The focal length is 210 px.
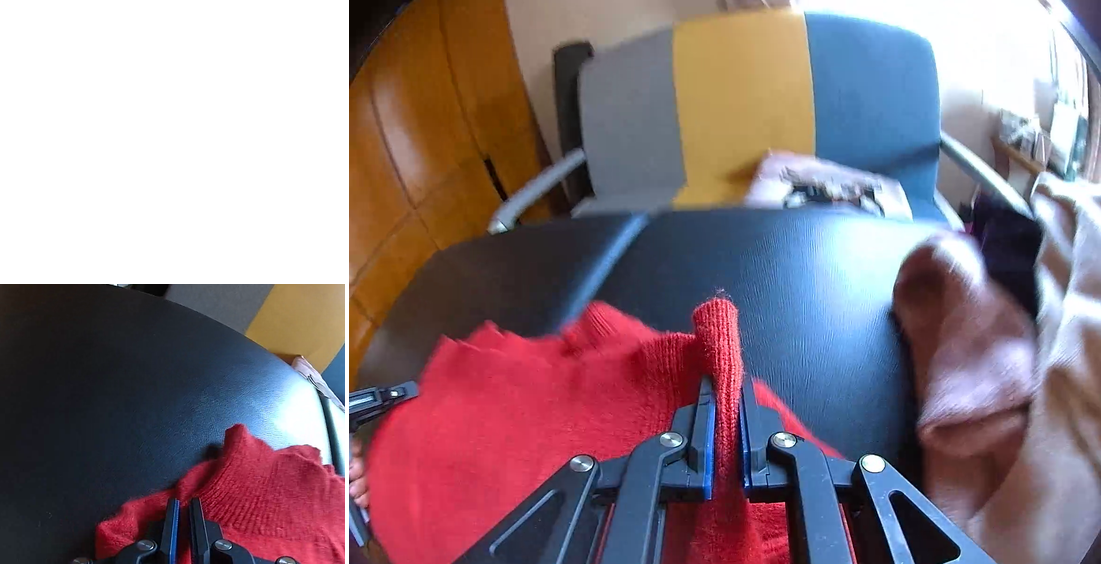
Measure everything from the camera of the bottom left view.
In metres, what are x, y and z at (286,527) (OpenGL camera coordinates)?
(0.080, -0.071, -0.117)

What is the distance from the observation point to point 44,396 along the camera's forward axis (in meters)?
0.147

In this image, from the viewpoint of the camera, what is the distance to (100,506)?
11.3 cm

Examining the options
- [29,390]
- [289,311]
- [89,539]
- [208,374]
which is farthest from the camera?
[289,311]

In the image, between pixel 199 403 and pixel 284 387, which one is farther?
pixel 284 387

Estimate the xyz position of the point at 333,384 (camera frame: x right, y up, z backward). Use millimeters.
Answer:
(684, 192, -684)

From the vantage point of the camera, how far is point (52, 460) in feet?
0.396

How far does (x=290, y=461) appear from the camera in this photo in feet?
0.508

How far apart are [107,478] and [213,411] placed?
11.0 cm

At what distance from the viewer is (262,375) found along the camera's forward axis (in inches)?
10.16

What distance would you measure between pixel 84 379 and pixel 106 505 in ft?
0.362

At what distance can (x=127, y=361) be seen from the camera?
0.644ft

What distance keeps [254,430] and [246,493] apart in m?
0.080

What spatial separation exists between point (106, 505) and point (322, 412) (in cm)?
32.7

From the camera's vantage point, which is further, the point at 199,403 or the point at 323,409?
the point at 323,409

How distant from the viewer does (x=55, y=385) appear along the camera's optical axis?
0.513 ft

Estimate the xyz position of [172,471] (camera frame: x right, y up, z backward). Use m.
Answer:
(0.000, -0.033, -0.140)

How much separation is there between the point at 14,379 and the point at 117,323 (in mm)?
142

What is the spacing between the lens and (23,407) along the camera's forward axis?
136mm

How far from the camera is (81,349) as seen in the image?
0.191 metres

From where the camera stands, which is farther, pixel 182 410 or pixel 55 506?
pixel 182 410

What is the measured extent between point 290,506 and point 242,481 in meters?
0.047

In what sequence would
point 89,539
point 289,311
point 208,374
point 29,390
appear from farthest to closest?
point 289,311, point 208,374, point 29,390, point 89,539
